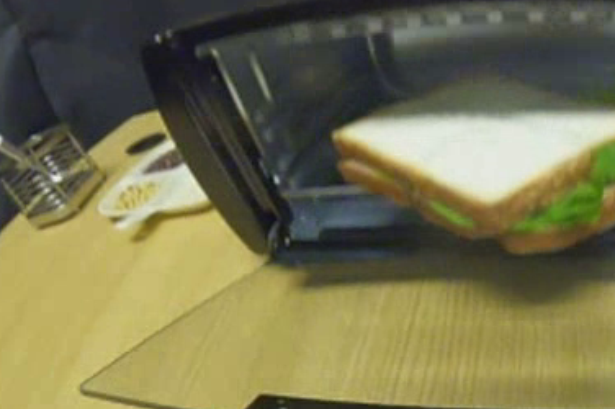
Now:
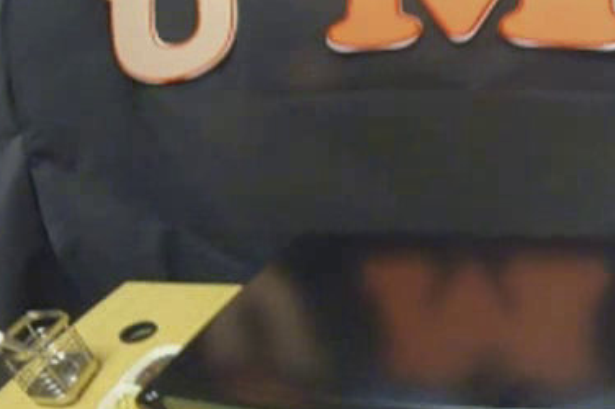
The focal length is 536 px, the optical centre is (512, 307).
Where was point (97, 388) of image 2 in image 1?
[100, 192]
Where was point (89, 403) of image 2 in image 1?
[90, 208]
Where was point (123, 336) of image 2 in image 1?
[130, 150]
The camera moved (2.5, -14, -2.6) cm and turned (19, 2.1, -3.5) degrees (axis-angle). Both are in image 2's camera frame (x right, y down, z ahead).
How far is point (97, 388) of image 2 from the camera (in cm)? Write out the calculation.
Same point in image 1: (100, 192)
Lens distortion: too large to triangulate
Estimated depth ≈ 53.0 cm
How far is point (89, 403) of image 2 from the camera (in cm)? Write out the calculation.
Same point in image 1: (90, 208)
Lens distortion: too large to triangulate
Estimated depth ≈ 50.1 cm
